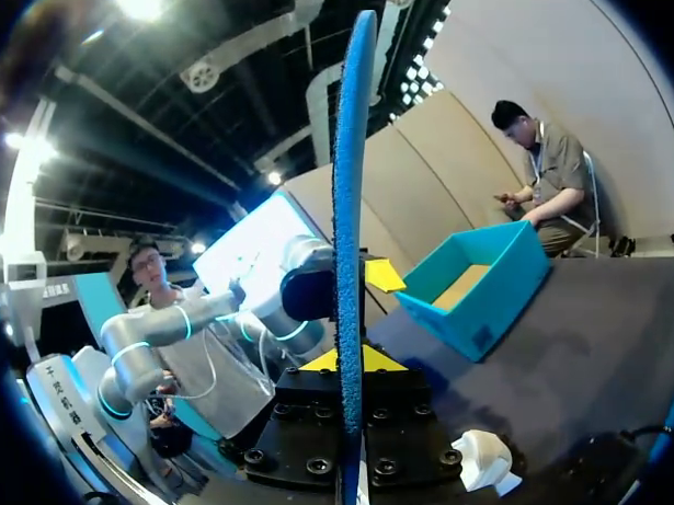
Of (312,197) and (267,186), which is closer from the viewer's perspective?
(312,197)

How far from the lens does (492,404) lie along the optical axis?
0.243 metres

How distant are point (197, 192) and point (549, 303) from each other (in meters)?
6.100

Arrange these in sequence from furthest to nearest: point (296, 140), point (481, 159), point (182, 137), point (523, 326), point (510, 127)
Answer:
point (296, 140) → point (182, 137) → point (481, 159) → point (510, 127) → point (523, 326)

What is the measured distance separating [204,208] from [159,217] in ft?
4.282

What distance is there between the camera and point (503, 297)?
35.9cm

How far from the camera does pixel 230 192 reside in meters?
5.595

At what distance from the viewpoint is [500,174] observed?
77.11 inches

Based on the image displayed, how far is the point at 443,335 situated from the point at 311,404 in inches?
18.99

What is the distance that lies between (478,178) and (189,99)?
4.626 m

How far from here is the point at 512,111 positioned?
750mm

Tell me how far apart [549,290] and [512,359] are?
0.607ft

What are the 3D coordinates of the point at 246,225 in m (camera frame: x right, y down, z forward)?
(-0.777, -0.237, 1.857)

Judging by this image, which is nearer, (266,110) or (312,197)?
(312,197)

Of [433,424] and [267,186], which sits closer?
[433,424]

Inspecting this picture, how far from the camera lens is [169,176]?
12.494 ft

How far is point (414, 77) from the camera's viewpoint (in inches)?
149.15

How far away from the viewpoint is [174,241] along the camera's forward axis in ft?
17.870

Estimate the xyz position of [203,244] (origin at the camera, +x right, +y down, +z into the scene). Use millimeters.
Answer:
(-3692, -242, 5608)

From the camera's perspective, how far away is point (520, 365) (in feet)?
0.866

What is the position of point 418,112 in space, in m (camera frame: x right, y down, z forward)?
(0.863, -1.571, 2.106)

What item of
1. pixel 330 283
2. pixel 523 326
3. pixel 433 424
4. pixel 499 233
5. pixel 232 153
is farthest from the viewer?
pixel 232 153

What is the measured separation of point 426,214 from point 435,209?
0.370 feet
